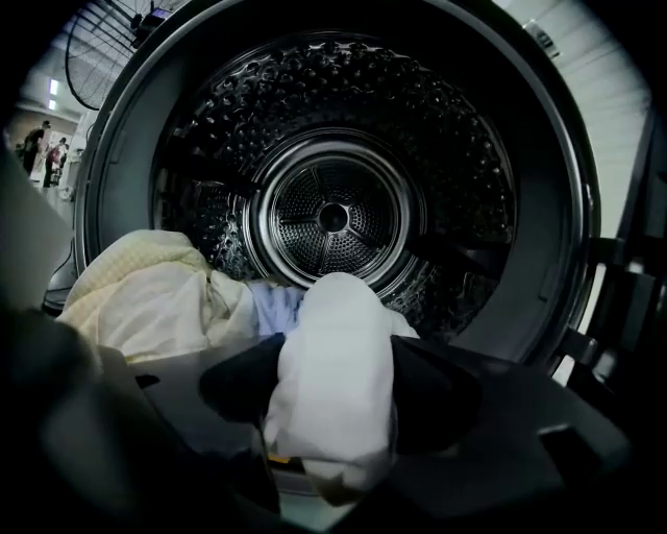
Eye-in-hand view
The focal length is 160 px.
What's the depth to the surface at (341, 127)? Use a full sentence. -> From the viewpoint of this photo, the surface at (341, 127) is 39.5 cm away.
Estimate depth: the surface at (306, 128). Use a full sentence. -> As far as I can tell, the surface at (306, 128) is 39.3 cm from the camera.
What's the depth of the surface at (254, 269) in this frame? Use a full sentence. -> The camera sees the surface at (254, 269) at a depth of 46.3 cm.
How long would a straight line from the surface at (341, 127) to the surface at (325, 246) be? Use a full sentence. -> A straight line from the surface at (341, 127) to the surface at (325, 246) would be 38.0 cm long.
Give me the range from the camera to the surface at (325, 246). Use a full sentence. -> In camera coordinates, the surface at (325, 246) has a depth of 50.5 cm.
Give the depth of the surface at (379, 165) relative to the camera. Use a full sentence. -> The photo places the surface at (379, 165) at a depth of 43.2 cm.
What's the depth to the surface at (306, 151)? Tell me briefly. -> The surface at (306, 151) is at a depth of 42.4 cm.
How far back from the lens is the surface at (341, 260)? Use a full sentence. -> From the lens, the surface at (341, 260) is about 51.1 cm away.
